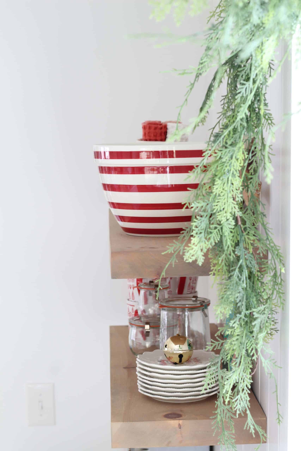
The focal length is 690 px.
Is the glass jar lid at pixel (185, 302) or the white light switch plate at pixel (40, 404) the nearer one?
The glass jar lid.

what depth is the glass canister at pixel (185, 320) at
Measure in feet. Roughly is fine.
5 ft.

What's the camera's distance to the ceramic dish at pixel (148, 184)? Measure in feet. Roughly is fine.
4 ft.

